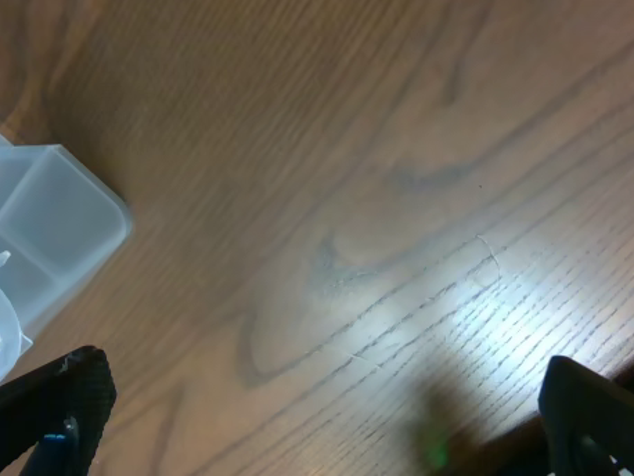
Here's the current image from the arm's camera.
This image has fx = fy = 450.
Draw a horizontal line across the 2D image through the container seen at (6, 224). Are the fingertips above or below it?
below

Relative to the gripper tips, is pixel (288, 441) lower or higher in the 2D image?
lower

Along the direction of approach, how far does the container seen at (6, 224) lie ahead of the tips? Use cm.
19.1

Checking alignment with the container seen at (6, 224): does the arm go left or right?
left

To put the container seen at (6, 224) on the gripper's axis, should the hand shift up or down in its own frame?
down

